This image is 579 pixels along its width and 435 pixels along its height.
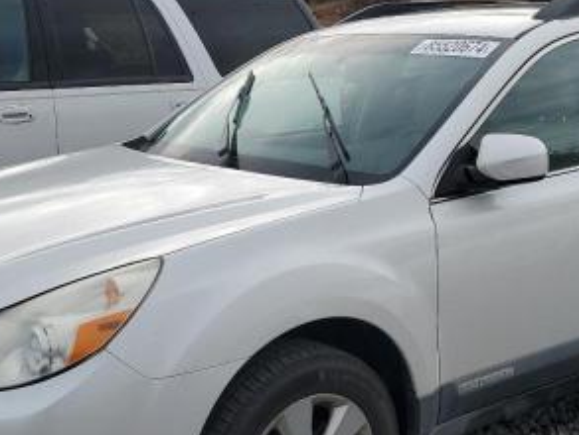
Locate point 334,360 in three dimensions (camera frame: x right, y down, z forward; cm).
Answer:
(13, 41, 288)

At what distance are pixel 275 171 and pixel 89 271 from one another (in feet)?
3.16

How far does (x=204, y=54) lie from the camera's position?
21.5 feet

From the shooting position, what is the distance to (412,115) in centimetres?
347

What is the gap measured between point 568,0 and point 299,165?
1.26 meters

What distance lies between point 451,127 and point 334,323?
811 millimetres

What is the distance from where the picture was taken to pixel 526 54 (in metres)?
3.56

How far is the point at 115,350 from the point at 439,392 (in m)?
1.14

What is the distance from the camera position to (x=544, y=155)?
10.5 feet

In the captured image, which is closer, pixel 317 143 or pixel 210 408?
pixel 210 408

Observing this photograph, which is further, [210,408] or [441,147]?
[441,147]

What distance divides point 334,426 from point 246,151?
1.18 meters

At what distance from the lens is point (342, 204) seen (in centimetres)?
306

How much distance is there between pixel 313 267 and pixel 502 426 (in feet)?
5.39

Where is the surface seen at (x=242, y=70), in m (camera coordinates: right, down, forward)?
(-0.20, -0.63, 4.48)

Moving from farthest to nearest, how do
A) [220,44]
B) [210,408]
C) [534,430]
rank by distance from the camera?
[220,44] → [534,430] → [210,408]

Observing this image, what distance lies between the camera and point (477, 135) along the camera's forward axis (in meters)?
3.34

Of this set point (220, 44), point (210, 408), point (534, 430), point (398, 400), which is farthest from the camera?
point (220, 44)

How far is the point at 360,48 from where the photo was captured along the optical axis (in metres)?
4.02

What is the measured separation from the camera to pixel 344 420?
9.61ft

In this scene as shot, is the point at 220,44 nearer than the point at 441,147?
No

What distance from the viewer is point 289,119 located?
379 centimetres

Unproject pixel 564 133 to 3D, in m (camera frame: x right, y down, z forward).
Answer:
(0.99, -0.30, 3.64)
